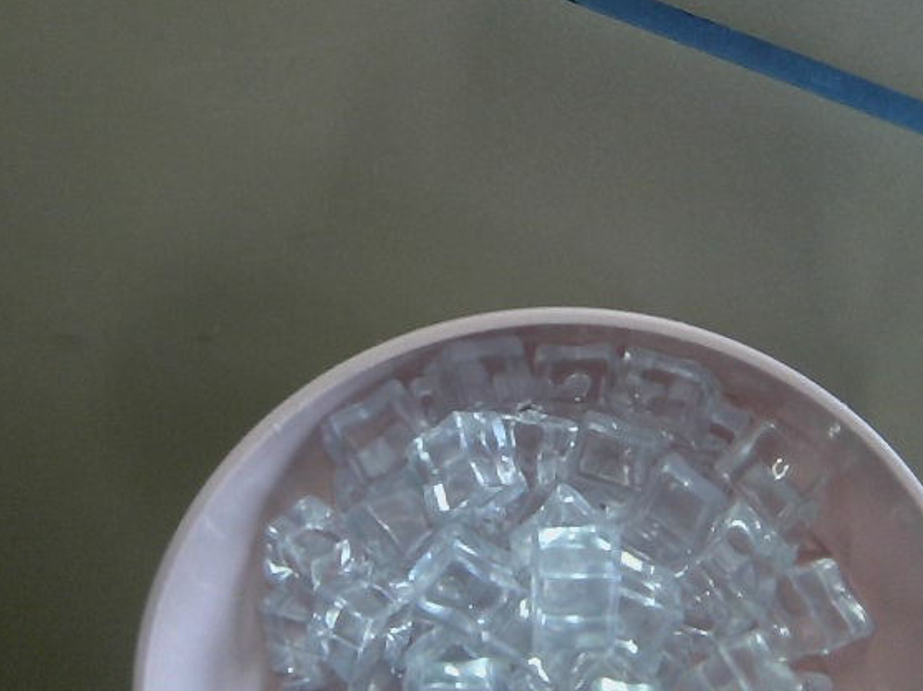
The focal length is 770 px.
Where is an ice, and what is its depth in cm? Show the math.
Pixel: (817, 617)
Edges: (794, 567), (831, 652)
Apparent size = √((831 - 794)² + (652 - 567)²) = 93 px
Physical size ≈ 2.7 cm
Depth = focal length × physical size / apparent size = 770 × 2.7 / 93 = 22.4 cm
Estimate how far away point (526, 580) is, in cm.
21.6
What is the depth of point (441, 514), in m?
0.21
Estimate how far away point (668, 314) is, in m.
0.27
